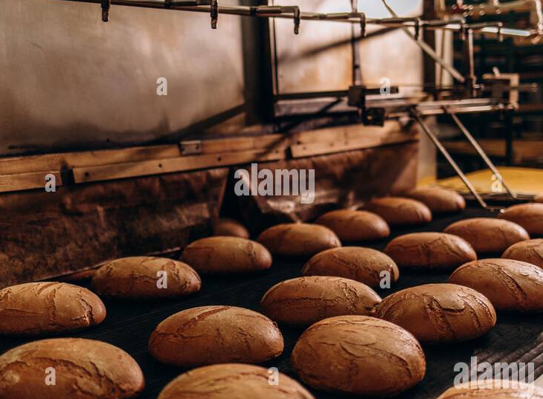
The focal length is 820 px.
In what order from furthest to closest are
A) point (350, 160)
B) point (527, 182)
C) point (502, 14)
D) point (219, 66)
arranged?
point (502, 14) > point (527, 182) > point (350, 160) > point (219, 66)

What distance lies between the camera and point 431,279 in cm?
361

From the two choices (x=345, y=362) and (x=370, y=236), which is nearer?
(x=345, y=362)

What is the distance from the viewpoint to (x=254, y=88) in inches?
186

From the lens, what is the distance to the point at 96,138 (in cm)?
384

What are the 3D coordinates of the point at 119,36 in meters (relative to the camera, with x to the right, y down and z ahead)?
(-0.72, -0.78, 3.90)

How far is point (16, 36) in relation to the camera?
3.48 meters

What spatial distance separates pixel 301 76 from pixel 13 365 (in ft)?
10.3

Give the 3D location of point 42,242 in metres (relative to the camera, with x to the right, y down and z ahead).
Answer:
(-0.99, 0.19, 3.54)

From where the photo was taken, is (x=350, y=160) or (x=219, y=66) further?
(x=350, y=160)

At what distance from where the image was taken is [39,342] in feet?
7.48

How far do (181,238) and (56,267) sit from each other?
0.76 m

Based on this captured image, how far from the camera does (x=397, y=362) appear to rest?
87.2 inches

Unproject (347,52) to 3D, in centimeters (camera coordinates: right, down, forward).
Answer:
(50, -97, 539)

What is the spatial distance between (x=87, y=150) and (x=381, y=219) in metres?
1.67

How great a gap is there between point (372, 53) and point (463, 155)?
2791 millimetres

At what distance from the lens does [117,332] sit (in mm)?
2919

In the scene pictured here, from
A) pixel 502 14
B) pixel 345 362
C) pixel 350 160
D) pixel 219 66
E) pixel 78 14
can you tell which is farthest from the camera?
pixel 502 14

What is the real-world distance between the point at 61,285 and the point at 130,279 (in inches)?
15.5

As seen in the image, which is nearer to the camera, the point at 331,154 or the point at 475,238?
the point at 475,238

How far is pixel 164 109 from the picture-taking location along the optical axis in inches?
164

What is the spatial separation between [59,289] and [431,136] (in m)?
2.55

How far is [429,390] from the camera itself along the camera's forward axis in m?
2.29
